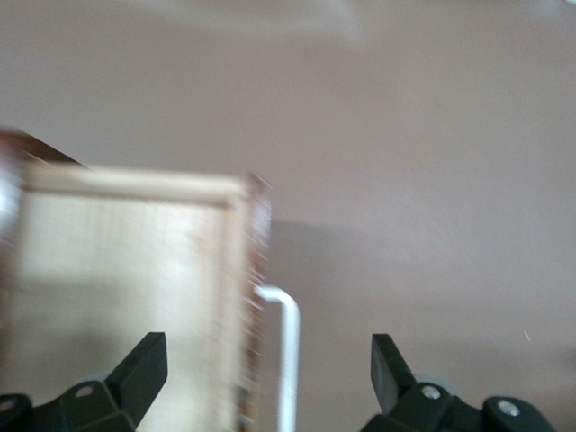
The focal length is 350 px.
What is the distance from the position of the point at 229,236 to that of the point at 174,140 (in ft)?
0.67

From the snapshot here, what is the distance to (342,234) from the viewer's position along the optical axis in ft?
1.42

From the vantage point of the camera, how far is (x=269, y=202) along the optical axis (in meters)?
0.42

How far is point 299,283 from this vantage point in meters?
0.42

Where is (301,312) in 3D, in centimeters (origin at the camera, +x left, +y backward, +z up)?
(-1.3, -41.6, -11.1)

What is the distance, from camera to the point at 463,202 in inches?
18.11

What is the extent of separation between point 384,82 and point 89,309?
423mm

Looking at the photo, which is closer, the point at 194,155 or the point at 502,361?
the point at 194,155

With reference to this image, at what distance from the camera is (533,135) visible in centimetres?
48.5

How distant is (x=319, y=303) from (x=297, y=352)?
0.06 meters

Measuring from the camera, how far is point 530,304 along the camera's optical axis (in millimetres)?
459

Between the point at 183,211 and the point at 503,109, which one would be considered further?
the point at 503,109

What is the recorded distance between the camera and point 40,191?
0.713 ft

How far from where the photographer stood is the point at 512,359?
44.7cm

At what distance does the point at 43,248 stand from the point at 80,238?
2.1 cm

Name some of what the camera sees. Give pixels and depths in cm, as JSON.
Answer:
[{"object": "handle", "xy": [286, 352], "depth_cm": 40.9}]

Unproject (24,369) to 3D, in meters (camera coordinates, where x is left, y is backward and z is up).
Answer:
(0.168, -0.219, -0.094)

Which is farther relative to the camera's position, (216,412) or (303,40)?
(303,40)
